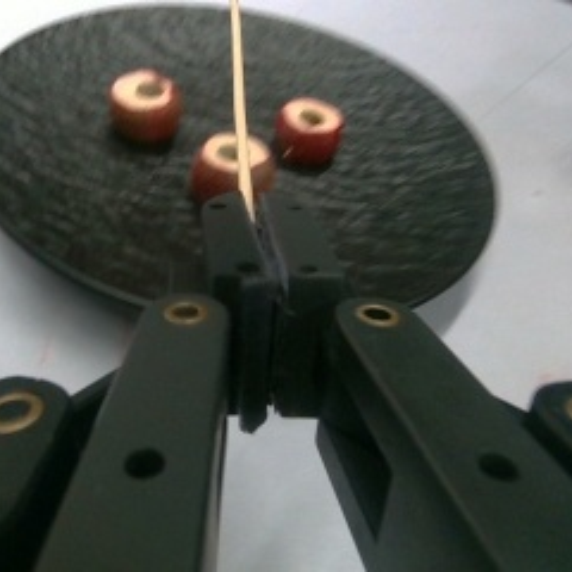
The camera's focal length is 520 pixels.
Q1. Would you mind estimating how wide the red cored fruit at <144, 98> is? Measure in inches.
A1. That'd be about 1.1 inches.

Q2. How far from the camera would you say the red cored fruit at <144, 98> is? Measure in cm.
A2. Maybe 20.4 centimeters.

